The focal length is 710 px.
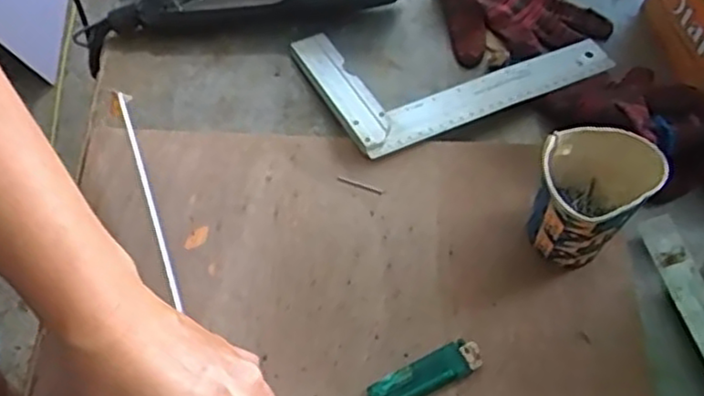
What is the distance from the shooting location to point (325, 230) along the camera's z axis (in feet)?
1.762

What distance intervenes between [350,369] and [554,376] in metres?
0.141

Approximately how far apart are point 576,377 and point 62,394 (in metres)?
0.344

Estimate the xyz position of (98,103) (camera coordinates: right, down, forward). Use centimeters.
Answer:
(-21.9, -8.2, 61.1)

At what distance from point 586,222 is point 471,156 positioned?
144mm

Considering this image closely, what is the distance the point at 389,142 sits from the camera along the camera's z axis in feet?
1.858

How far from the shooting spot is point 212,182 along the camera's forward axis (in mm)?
552

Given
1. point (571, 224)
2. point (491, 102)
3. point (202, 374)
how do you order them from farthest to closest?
point (491, 102), point (571, 224), point (202, 374)

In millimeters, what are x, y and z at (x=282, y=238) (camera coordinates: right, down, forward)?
(-53, 31, 534)

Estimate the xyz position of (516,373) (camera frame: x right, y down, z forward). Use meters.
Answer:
(0.114, 0.121, 0.487)

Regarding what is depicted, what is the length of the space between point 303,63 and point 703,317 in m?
0.379

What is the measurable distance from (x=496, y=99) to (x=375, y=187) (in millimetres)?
132

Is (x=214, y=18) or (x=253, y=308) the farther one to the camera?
(x=214, y=18)

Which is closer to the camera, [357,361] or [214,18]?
[357,361]

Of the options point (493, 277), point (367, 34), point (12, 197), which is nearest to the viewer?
point (12, 197)

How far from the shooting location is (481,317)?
0.505m

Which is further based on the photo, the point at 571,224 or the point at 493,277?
the point at 493,277

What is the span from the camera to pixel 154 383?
0.350 m

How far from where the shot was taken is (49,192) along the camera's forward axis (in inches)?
13.46

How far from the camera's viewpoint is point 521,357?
0.493m

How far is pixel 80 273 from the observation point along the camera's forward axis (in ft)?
1.137

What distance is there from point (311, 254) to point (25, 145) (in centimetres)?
23.7

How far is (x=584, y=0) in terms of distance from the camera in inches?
27.42
